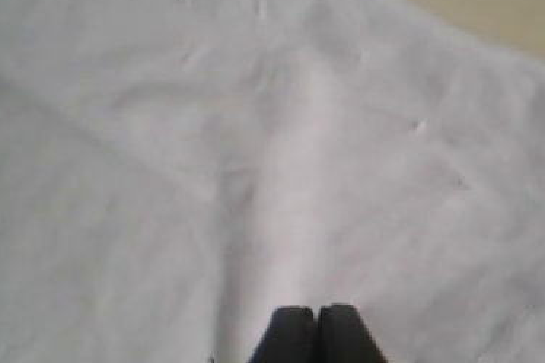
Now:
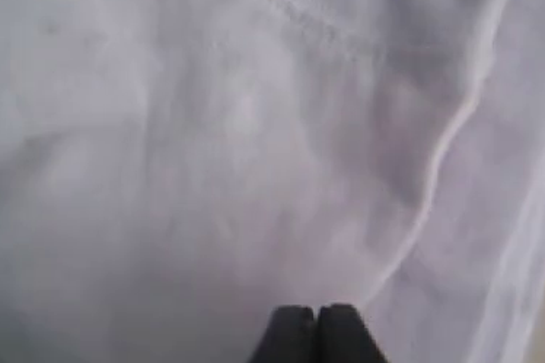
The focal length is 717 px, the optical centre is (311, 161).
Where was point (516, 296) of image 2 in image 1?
out of view
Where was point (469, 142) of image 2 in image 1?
[529, 318]
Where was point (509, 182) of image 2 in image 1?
out of view
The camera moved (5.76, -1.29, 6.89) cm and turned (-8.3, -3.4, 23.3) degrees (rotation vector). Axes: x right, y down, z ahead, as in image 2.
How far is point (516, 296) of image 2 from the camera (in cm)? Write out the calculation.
In image 1: out of view, so can't triangulate
Depth by eye ≈ 16.6 cm
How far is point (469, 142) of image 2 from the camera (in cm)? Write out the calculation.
In image 1: (529, 318)
Lens distortion: small
With the camera's turn undone = (529, 318) rotated by (8.3, 3.4, -23.3) degrees = (597, 109)
Shift in x = 597 − 469 = 128 px
Pixels from centre = 597 − 311 = 286 px
Depth = (focal length × move right − pixels from centre × move ahead) / shift = (717 × 5.76 − 286 × 6.89) / 128 = (4129.92 − 1970.54) / 128 = 2159.38 / 128 = 16.9 cm
